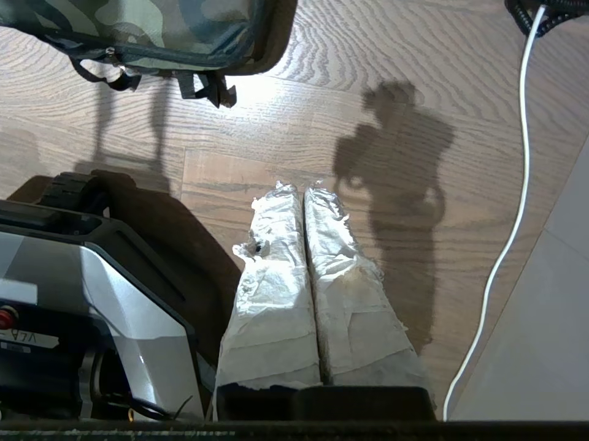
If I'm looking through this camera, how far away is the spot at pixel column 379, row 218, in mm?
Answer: 687
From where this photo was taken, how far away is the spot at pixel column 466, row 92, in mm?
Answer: 606
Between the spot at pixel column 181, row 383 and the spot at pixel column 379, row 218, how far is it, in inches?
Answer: 16.0
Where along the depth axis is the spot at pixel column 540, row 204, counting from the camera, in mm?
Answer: 675
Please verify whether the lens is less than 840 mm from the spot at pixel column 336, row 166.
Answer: Yep
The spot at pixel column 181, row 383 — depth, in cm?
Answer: 51.5
